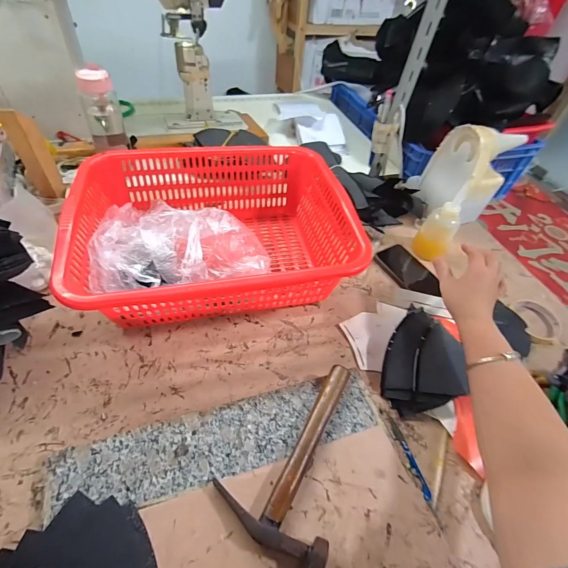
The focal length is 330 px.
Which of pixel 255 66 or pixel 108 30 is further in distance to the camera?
pixel 255 66

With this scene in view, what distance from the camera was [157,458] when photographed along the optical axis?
0.381 meters

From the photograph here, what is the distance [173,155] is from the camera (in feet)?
1.947

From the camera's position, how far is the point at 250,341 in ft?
1.682

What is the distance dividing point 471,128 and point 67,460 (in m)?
0.794

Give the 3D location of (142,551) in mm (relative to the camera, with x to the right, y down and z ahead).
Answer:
(-140, 264, 322)

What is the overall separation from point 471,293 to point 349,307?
18.8 cm

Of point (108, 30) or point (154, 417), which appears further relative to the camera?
point (108, 30)

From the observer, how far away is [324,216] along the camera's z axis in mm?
592

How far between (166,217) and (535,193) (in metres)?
2.431

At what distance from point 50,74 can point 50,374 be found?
622mm

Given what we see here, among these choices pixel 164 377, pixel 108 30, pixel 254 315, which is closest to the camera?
pixel 164 377

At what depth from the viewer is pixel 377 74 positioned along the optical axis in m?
1.006

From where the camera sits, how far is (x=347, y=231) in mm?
522

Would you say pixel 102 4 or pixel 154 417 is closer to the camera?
pixel 154 417

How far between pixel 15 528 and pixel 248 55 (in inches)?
87.33

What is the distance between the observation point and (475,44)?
2.543ft

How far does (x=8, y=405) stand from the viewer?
41.9 cm

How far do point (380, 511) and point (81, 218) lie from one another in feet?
1.783

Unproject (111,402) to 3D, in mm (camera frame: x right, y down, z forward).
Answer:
(-230, 158, 435)

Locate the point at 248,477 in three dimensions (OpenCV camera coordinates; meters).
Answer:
(-0.042, 0.223, 0.376)

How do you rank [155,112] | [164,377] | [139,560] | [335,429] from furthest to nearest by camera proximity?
1. [155,112]
2. [164,377]
3. [335,429]
4. [139,560]

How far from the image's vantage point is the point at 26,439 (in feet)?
1.308
